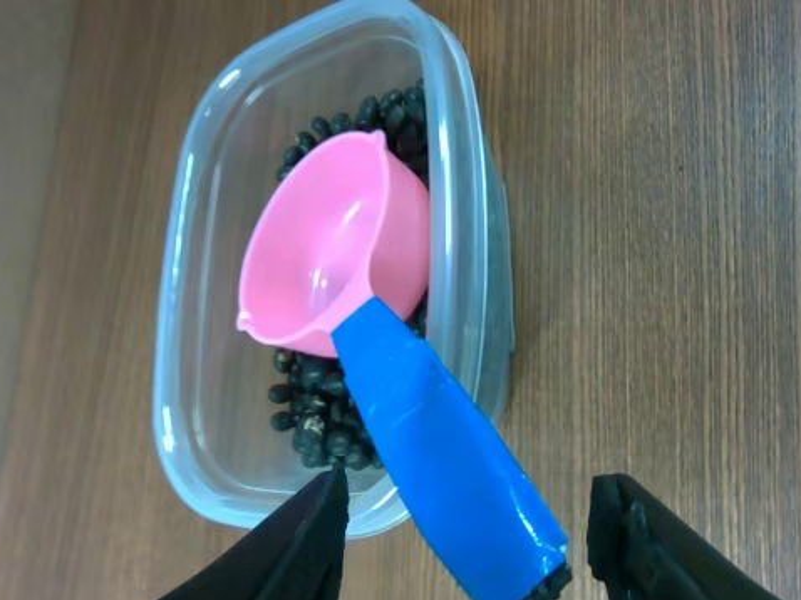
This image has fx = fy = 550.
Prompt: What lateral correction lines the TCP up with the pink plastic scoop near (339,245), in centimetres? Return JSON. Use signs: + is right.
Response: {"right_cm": -4.9}

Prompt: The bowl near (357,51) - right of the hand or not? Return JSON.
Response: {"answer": false}

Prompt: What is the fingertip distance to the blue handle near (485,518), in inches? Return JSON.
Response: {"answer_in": 0.2}

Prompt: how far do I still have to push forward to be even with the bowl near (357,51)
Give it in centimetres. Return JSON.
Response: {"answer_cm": 12.6}

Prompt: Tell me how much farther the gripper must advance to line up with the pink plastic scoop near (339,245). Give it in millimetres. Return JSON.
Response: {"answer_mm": 111}

